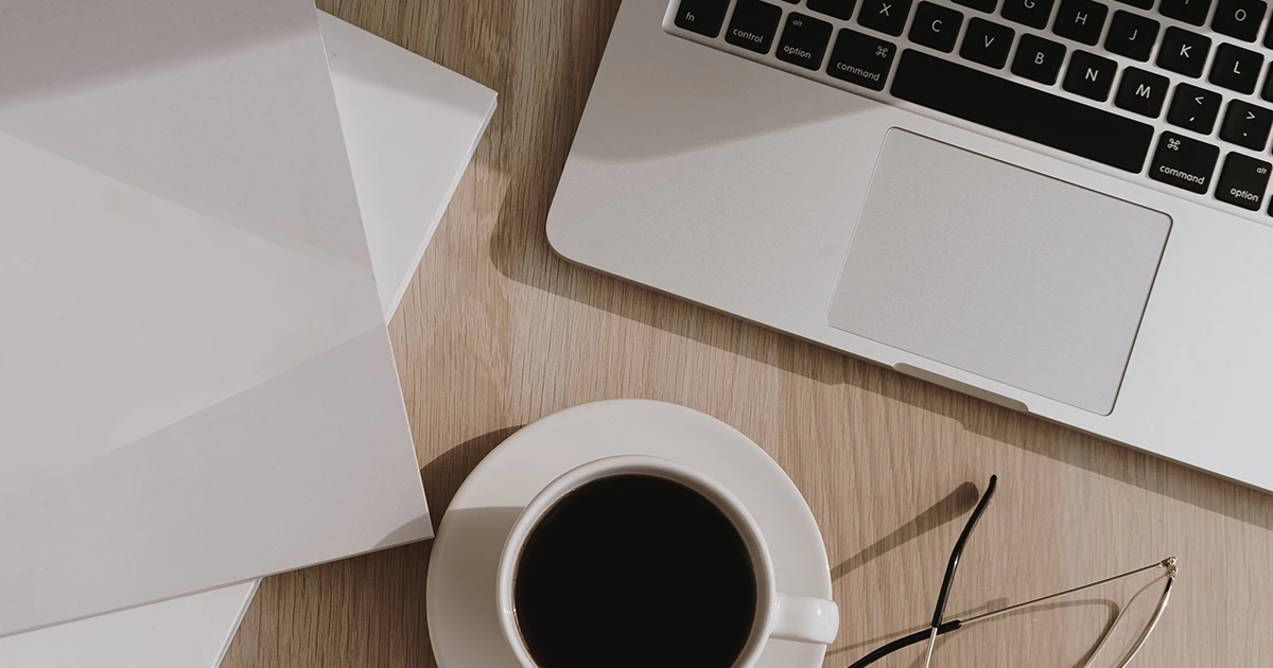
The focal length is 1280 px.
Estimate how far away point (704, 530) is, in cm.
40.2
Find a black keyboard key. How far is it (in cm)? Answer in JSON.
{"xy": [1023, 109], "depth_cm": 45.0}
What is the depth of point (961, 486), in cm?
45.6
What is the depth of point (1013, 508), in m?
0.46
